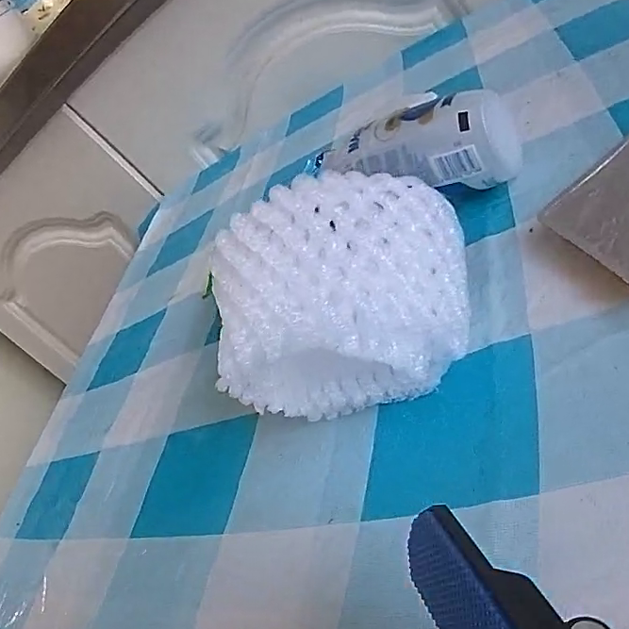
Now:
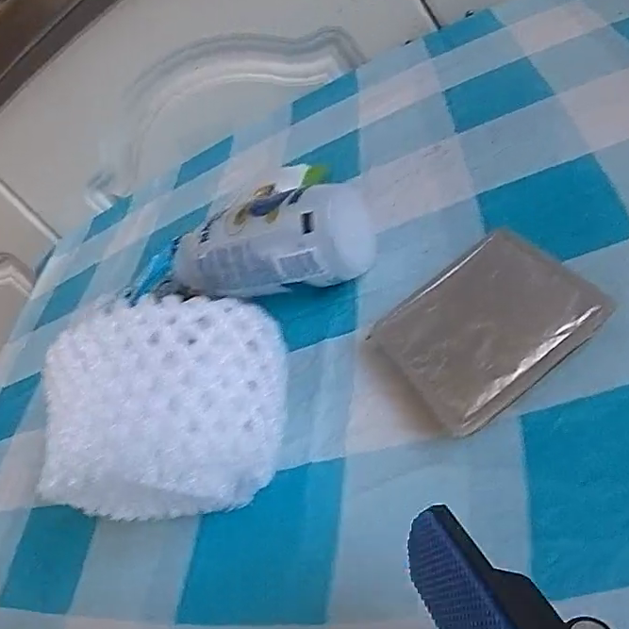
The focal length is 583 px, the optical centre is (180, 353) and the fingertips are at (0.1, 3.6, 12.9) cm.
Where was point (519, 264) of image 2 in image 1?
out of view
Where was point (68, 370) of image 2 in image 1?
[247, 244]
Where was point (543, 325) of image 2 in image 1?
out of view
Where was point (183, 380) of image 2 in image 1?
[378, 243]
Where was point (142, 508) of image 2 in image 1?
[325, 395]
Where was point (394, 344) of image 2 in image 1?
[564, 226]
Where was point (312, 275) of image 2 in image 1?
[470, 175]
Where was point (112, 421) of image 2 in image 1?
[308, 283]
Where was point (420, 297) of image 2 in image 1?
[578, 187]
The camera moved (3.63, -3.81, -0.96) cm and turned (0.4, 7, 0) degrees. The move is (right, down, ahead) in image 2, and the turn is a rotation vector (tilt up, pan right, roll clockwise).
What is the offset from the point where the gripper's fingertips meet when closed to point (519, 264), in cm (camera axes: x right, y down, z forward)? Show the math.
Same point in image 1: out of view, so can't triangulate
Depth: about 16.5 cm
Right of the camera: about 11.0 cm
Down from the camera: about -2.9 cm
From the fingertips = (right, down, depth) - fingertips = (11.0, -2.9, 16.5) - (0.1, 3.6, 12.9) = (10.9, -6.5, 3.6) cm
Between the fingers? no
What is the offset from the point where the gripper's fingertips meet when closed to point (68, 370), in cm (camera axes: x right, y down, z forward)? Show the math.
Same point in image 1: (247, 244)
Lens distortion: small
Without the rotation = (247, 244) rotated by (-0.4, -7, 0) degrees = (175, 249)
Parallax in y = 249 - 370 = -121 px
Pixels from centre = 249 - 353 = -104 px
Depth = (focal length * move down - pixels from centre * move ahead) / parallax = (583 * (-3.81) - (-104) * (-0.96)) / (-121) = (-2221.23 - 99.84) / (-121) = -2321.07 / (-121) = 19.2 cm
Right of the camera = (x - centre x) * depth / focal length = (68 - 180) * 19.2 / 583 = -3.7 cm
Down from the camera = (y - centre y) * depth / focal length = (370 - 353) * 19.2 / 583 = 0.6 cm
From the fingertips = (right, down, depth) - fingertips = (-3.7, 0.6, 19.2) - (0.1, 3.6, 12.9) = (-3.8, -3.0, 6.3) cm
Between the fingers? no
